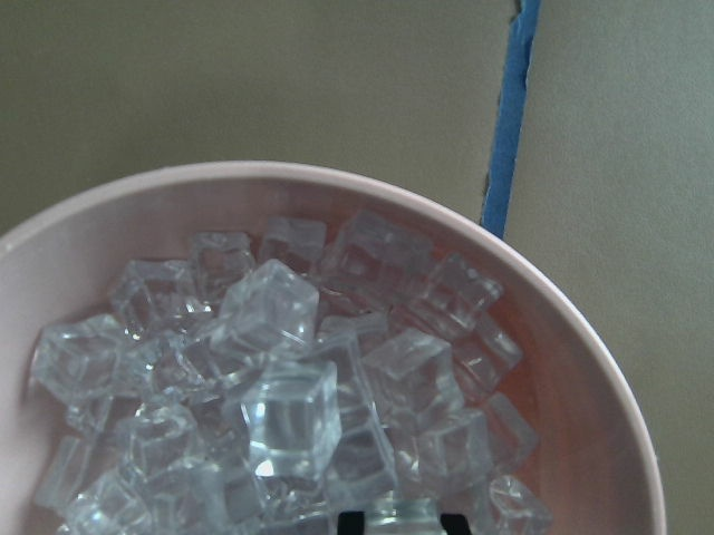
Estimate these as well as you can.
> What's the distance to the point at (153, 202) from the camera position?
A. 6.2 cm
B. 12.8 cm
B
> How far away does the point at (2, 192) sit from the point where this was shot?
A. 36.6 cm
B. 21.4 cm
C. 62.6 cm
B
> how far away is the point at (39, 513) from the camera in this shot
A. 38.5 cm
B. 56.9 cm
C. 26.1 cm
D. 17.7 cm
D
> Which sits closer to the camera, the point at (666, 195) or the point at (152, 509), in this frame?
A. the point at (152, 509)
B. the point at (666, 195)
A
